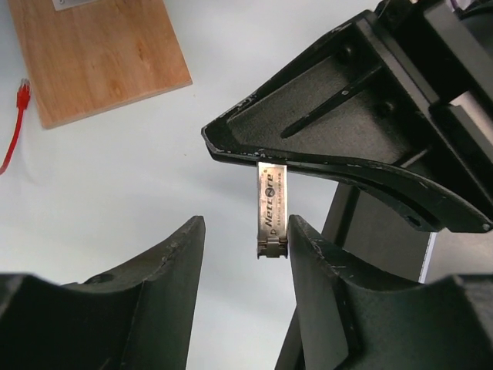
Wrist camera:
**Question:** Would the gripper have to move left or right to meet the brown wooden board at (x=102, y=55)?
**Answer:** Left, judging by the image.

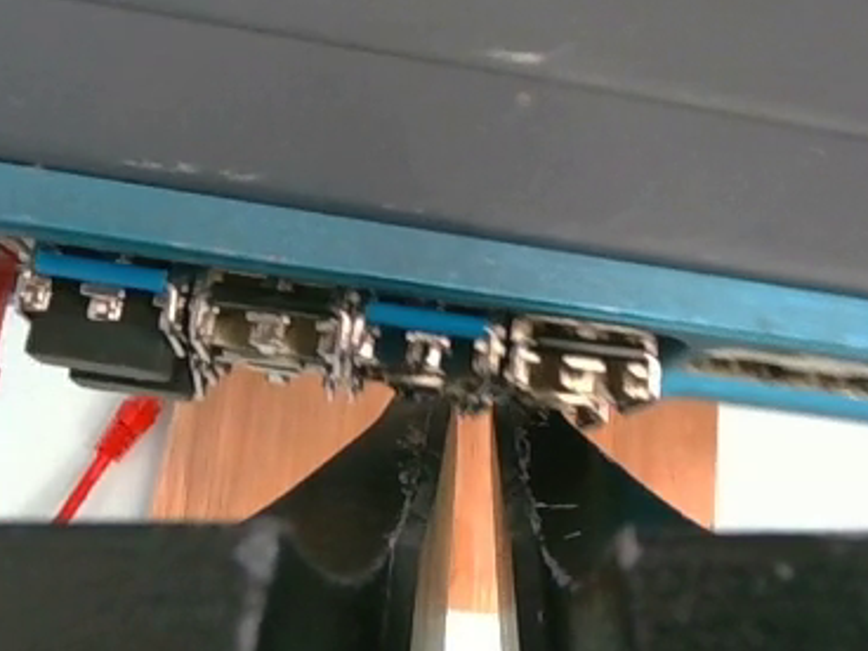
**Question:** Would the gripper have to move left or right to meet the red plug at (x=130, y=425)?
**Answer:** Left, judging by the image.

